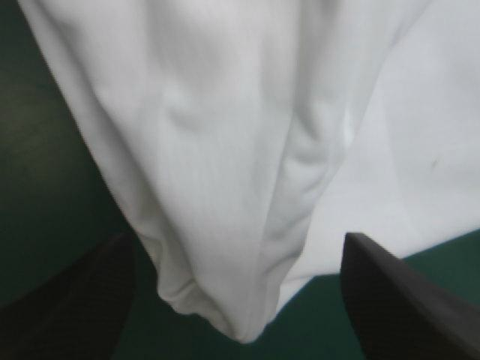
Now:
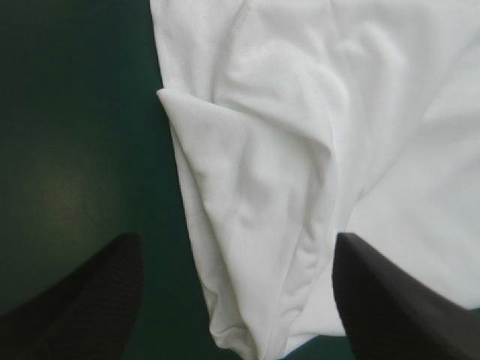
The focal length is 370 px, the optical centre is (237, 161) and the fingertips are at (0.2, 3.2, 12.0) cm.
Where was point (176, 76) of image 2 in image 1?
out of view
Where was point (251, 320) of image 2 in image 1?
[217, 293]
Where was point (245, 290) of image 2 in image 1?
[200, 246]
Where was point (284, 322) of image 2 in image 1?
[271, 281]
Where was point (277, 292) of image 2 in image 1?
[255, 239]
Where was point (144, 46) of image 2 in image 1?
out of view
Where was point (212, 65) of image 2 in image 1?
out of view
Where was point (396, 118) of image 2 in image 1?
out of view
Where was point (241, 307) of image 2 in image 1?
[197, 273]
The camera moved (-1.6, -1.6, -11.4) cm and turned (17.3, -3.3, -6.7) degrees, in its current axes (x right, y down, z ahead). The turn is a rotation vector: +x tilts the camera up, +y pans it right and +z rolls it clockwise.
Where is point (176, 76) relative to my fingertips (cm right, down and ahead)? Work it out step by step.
In image 1: out of view, so can't triangulate
Estimated depth ≈ 24.4 cm
Right of the camera = (x - centre x) × depth / focal length = (176 - 237) × 24.4 / 370 = -4.0 cm
Down from the camera = (y - centre y) × depth / focal length = (76 - 161) × 24.4 / 370 = -5.6 cm
From the fingertips = (right, down, depth) - fingertips = (-4.0, -5.6, 24.4) - (0.2, 3.2, 12.0) = (-4.2, -8.8, 12.4) cm
Is that point where the fingertips would close? no
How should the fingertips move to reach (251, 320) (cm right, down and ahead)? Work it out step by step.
In image 1: (217, 293)
Lens distortion: small
Without the rotation = (217, 293) rotated by (-17.3, 3.3, 6.7) degrees = (212, 435)
Shift in y = 435 - 320 = 115 px
Pixels from centre = 435 - 161 = 274 px
Depth = (focal length × move down - pixels from centre × move ahead) / shift = (370 × (-1.6) - 274 × (-11.4)) / 115 = (-592 - (-3123.6)) / 115 = 2531.6 / 115 = 22.0 cm
Right of the camera = (x - centre x) × depth / focal length = (251 - 237) × 22.0 / 370 = 0.8 cm
Down from the camera = (y - centre y) × depth / focal length = (320 - 161) × 22.0 / 370 = 9.5 cm
From the fingertips = (right, down, depth) - fingertips = (0.8, 9.5, 22.0) - (0.2, 3.2, 12.0) = (0.6, 6.3, 10.0) cm
Is that point where the fingertips would close? no
